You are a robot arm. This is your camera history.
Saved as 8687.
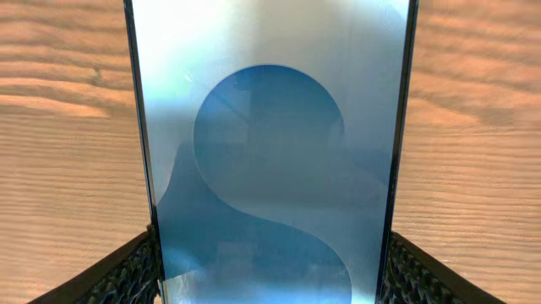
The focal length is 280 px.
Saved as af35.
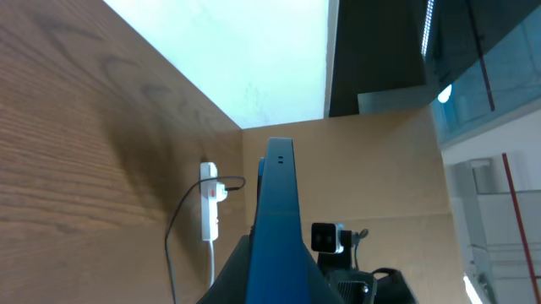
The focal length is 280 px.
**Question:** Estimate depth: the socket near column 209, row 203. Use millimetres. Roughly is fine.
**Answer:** That's 721mm.

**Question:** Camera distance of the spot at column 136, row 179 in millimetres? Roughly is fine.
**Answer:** I'd say 475mm.

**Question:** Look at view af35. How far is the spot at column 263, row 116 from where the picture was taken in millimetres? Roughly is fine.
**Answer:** Its depth is about 1081mm.

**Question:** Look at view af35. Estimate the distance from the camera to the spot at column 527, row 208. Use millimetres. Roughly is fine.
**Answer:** Estimated at 2474mm.

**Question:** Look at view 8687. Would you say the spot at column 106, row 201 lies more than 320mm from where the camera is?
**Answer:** Nope.

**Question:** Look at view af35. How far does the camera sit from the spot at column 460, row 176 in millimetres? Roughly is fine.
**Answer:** The camera is 2757mm from the spot at column 460, row 176.

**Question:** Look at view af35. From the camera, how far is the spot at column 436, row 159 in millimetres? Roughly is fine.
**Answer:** The depth is 989mm.

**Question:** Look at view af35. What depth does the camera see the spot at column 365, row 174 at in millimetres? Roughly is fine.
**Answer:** That's 1040mm.

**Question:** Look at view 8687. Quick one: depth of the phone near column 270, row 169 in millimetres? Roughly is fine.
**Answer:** That's 83mm.

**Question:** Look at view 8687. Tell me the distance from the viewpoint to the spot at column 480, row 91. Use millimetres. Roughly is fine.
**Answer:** I'd say 158mm.

